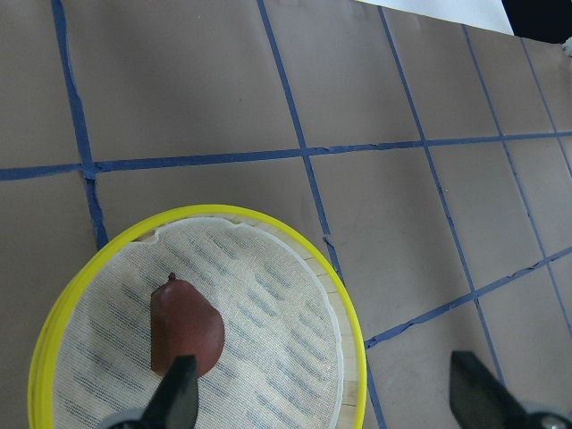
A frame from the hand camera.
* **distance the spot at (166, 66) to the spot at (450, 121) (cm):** 47.3
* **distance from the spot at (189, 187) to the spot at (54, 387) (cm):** 21.7
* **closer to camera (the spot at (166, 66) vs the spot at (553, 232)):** spot at (166, 66)
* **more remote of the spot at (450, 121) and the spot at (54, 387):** spot at (450, 121)
